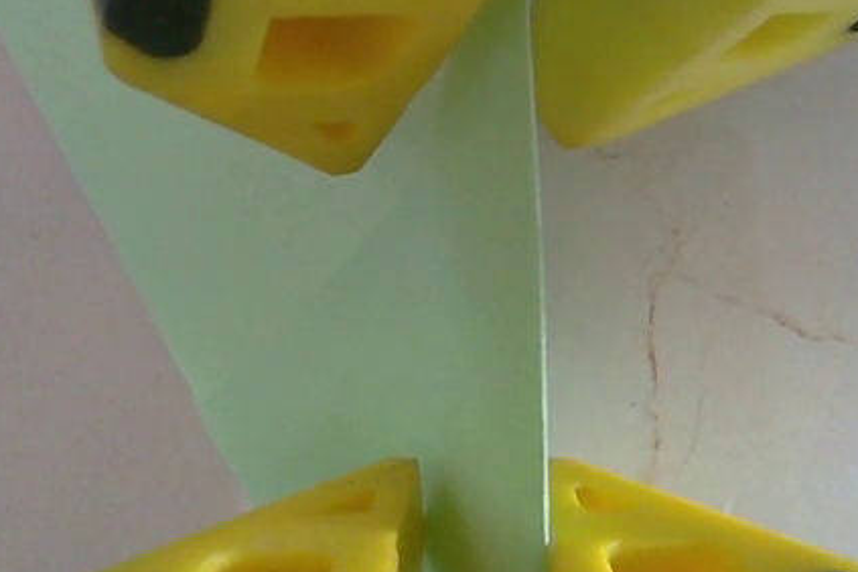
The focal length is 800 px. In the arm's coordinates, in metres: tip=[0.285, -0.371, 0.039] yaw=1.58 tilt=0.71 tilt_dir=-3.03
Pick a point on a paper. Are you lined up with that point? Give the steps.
Paper: at (420, 307)
Going straight down, the gripper lands at: (485, 488)
Error right in the image ≈ -0.010 m
Error up in the image ≈ 0.025 m
Image right, in the arm's axes = (cos(yaw), sin(yaw)) = (cos(1.58), sin(1.58)) = (-0.009, 1.000)
Image up, in the arm's axes = (-sin(yaw), cos(yaw)) = (-1.000, -0.009)
Move = error right × image right + error up × image up = -0.010 × (-0.009, 1.000) + 0.025 × (-1.000, -0.009) = (-0.025, -0.010) m
Target = tip + move = (0.285, -0.371) + (-0.025, -0.010) = (0.260, -0.381) m
Length of the move = √((-0.025)² + (-0.010)²) = 0.027 m
Lined up (within 0.02 m)? 0.027 ≥ 0.02, so no
